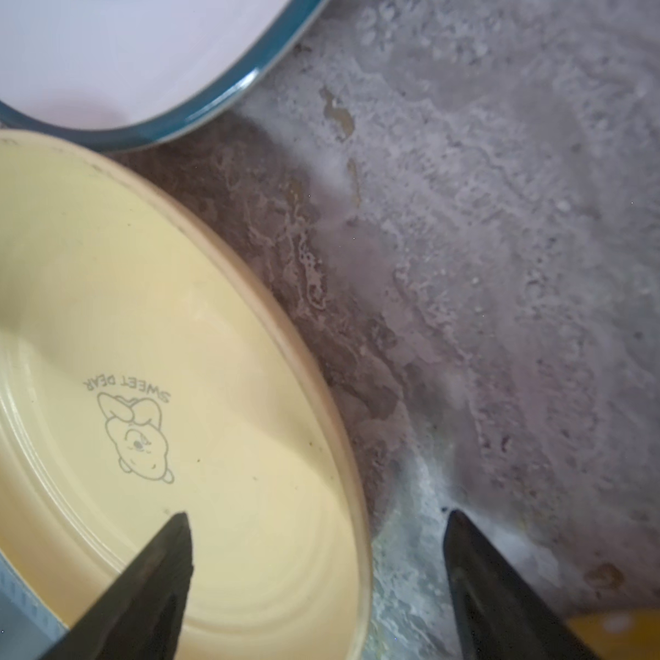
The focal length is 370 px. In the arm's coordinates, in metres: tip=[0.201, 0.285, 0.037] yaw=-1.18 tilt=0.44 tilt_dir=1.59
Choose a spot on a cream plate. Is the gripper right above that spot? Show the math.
Cream plate: pixel (122, 392)
Going straight down, the gripper lands at: (337, 481)
Offset right in the picture: about -0.087 m
Offset up in the picture: about 0.010 m
Picture right, in the arm's axes = (cos(yaw), sin(yaw)) = (cos(-1.18), sin(-1.18)) = (0.381, -0.925)
Picture up, in the arm's axes = (-sin(yaw), cos(yaw)) = (0.925, 0.381)
Move = offset right * picture right + offset up * picture up = -0.087 * (0.381, -0.925) + 0.010 * (0.925, 0.381) = (-0.024, 0.084) m
Target = tip + move = (0.201, 0.285) + (-0.024, 0.084) = (0.177, 0.369) m
Distance to move = sqrt((-0.024)^2 + 0.084^2) = 0.087 m
Lined up (within 0.02 m)? 0.087 >= 0.02, so no
